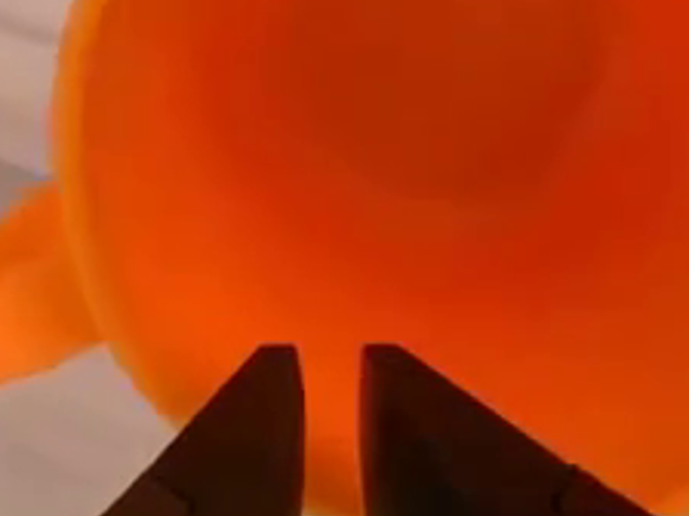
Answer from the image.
Of the spot at (459, 505) and the spot at (444, 388), the one in front from the camera's view is the spot at (459, 505).
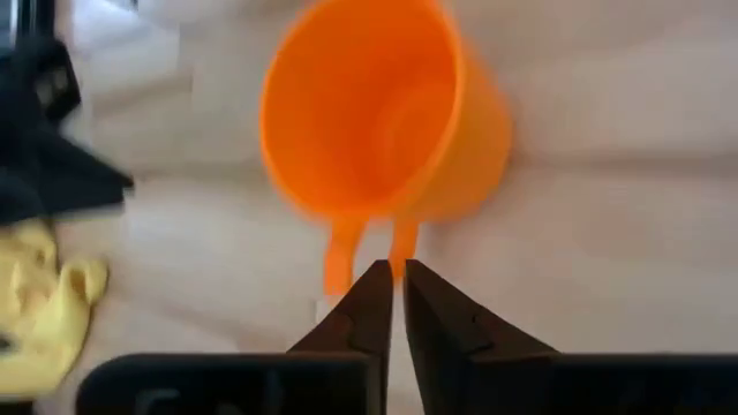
Of the spot at (701, 19) and the spot at (254, 47), the one in front from the camera's view is the spot at (701, 19).
